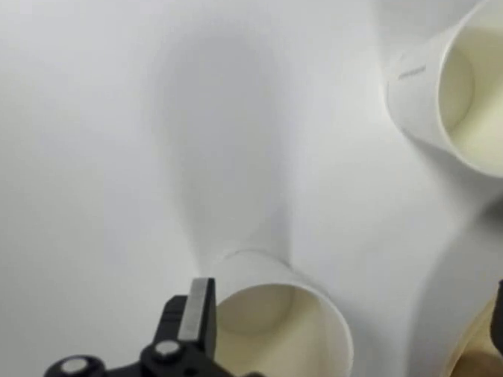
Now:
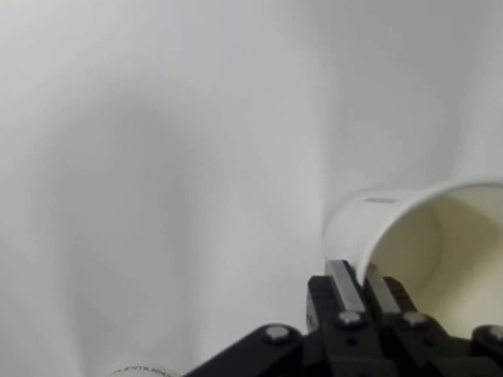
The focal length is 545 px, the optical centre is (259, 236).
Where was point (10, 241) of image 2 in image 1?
[128, 157]
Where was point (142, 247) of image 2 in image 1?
[238, 153]
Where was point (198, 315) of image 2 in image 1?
[285, 205]
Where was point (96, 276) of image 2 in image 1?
[201, 181]
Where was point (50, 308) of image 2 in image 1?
[164, 211]
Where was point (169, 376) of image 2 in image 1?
[264, 258]
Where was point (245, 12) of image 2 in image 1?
out of view
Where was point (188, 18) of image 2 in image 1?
out of view
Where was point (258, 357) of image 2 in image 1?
on the gripper
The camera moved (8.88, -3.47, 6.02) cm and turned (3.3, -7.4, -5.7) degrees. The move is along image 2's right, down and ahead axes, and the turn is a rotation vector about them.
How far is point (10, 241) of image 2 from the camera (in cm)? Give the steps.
Same point in image 1: (128, 157)
Lens distortion: small
Without the rotation = (128, 157) rotated by (-3.3, 7.4, 5.7) degrees = (208, 181)
Disparity in x = 208 - 10 = 198 px
Pixels from centre = 208 - 259 = -51 px
Depth = (focal length * move right - pixels from centre * move ahead) / disparity = (545 * 8.88 - (-51) * 6.02) / 198 = (4839.6 - (-307.02)) / 198 = 5146.62 / 198 = 26.0 cm
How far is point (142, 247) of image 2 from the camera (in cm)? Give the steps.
Same point in image 1: (238, 153)
Lens distortion: small
Without the rotation = (238, 153) rotated by (-3.3, 7.4, 5.7) degrees = (315, 186)
Disparity in x = 315 - 142 = 173 px
Pixels from centre = 315 - 259 = 56 px
Depth = (focal length * move right - pixels from centre * move ahead) / disparity = (545 * 8.88 - 56 * 6.02) / 173 = (4839.6 - 337.12) / 173 = 4502.48 / 173 = 26.0 cm
